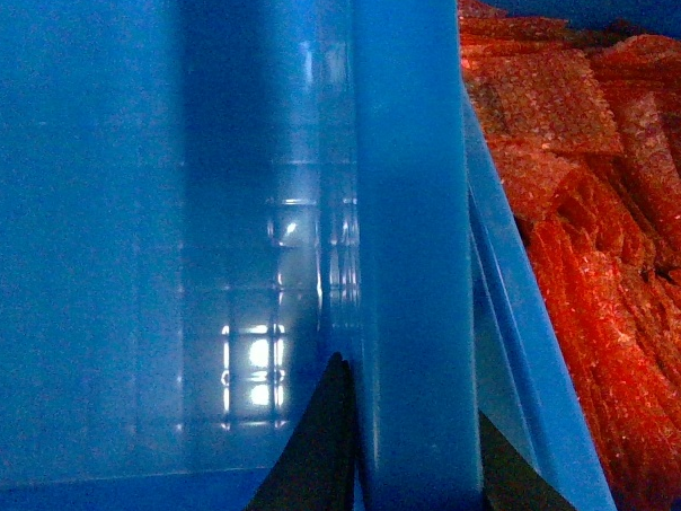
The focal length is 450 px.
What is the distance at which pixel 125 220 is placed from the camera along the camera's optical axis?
226mm

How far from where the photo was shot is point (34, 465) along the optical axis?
20.2 cm

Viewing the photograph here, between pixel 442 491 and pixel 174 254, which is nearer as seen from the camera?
pixel 442 491

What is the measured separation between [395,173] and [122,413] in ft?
0.648

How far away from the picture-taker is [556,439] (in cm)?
14.9

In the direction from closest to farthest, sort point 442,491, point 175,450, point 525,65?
point 442,491
point 175,450
point 525,65

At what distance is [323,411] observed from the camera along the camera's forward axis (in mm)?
78

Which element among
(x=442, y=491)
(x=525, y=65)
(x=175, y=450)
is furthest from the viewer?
(x=525, y=65)

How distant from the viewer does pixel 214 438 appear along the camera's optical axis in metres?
0.207

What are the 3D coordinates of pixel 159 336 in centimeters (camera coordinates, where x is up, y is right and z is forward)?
(-3.9, -8.7, 21.7)

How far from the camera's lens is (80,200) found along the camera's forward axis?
226 mm

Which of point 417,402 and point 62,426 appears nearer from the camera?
point 417,402

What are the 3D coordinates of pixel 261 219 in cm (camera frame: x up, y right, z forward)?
(1.8, -4.0, 23.2)

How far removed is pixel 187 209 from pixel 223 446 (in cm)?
11.6

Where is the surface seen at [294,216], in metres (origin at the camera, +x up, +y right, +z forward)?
(0.020, -0.023, 0.233)

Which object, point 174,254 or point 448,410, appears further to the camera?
point 174,254

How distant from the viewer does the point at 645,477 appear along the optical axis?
226 millimetres

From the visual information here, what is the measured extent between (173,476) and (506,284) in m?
0.170

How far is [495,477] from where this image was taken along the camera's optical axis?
0.211ft

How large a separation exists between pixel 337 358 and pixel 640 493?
8.74 inches

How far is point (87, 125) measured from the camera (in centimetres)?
23.3

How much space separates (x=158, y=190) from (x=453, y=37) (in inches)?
7.66

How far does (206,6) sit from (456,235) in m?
0.241
